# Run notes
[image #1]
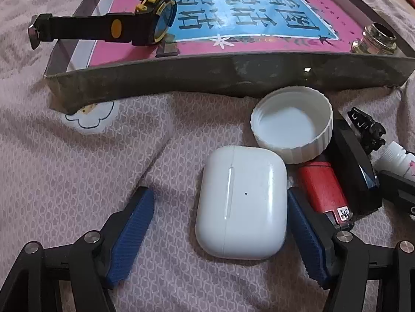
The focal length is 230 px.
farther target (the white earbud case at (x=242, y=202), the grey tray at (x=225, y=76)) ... the grey tray
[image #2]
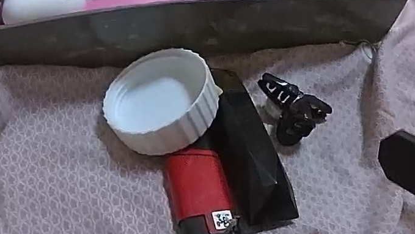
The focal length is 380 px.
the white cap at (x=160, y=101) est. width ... 1.9 inches
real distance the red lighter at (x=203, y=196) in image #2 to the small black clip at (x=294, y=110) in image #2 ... 2.5 inches
